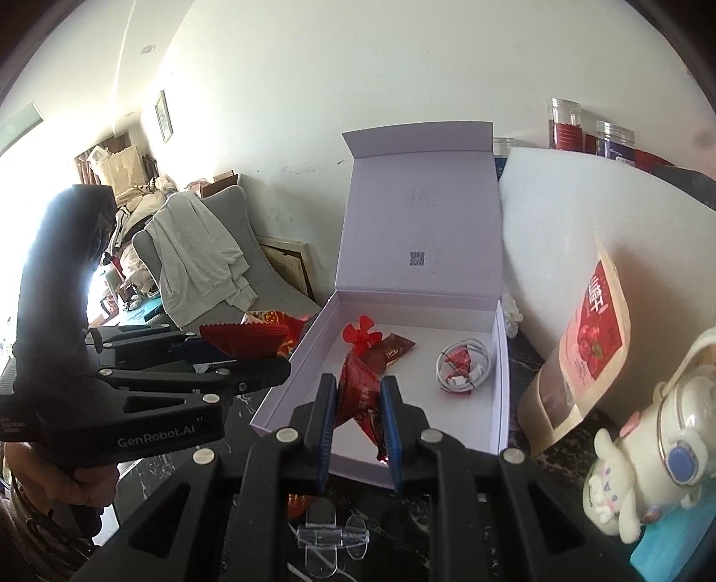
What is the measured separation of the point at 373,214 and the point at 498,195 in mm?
180

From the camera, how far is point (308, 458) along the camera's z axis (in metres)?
0.069

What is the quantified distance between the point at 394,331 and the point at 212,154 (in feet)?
4.217

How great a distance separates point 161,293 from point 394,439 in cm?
90.6

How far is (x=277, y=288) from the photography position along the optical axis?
3.200 feet

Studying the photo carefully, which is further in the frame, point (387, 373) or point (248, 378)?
point (387, 373)

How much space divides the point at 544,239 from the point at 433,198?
0.532ft

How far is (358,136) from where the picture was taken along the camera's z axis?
35.8cm

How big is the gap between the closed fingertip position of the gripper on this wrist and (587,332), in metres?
0.164

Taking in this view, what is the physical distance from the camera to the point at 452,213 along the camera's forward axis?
33.5 cm

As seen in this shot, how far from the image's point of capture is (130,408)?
0.073 m

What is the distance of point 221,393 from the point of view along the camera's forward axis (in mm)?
111

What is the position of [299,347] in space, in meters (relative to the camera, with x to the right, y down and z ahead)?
(-0.065, 0.042, 0.304)

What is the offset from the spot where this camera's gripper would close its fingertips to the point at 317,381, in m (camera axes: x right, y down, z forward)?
(-0.050, 0.052, 0.201)

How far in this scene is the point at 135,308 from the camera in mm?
1417

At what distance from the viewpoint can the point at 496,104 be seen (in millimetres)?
328

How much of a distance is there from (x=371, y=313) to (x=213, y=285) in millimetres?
669

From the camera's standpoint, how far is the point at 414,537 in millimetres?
170

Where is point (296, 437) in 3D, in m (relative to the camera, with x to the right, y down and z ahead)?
(-0.018, 0.037, 0.073)

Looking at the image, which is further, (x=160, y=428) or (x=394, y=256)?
(x=394, y=256)

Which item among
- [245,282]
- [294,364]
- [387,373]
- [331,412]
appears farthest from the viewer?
[245,282]

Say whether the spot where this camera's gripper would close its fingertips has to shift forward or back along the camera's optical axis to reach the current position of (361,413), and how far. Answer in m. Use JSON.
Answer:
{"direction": "back", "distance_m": 0.019}

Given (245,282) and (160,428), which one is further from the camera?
(245,282)

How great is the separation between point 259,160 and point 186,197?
0.296 meters

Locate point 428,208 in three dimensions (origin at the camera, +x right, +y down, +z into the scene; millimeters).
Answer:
(98, -138, 348)

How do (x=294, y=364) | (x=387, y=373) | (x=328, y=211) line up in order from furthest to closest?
(x=328, y=211), (x=387, y=373), (x=294, y=364)

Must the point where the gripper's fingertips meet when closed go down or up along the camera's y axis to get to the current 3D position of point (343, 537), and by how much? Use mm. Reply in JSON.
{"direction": "down", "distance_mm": 147}
